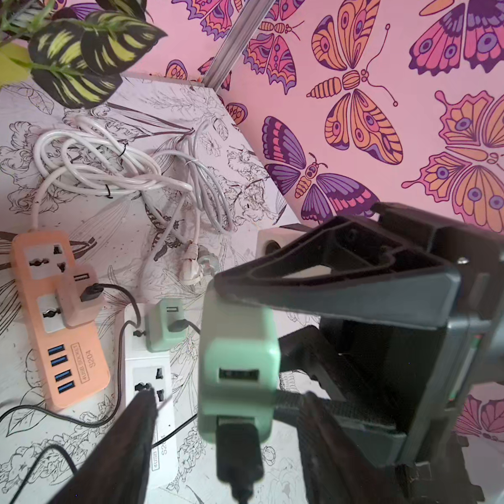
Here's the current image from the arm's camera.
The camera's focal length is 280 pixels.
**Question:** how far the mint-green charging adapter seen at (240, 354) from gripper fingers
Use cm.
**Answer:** 2.4

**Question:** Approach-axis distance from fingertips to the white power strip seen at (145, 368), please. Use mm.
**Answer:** 143

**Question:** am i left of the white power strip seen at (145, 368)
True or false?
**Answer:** False

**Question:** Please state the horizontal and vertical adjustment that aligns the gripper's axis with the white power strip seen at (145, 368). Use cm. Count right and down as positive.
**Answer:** [-8.4, 14.5]

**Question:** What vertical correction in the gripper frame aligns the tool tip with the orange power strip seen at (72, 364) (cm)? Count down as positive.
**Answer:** 11.5

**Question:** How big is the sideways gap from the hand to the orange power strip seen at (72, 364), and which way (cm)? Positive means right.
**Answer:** -14.0

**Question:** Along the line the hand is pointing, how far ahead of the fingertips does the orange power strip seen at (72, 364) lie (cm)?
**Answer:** 12.0

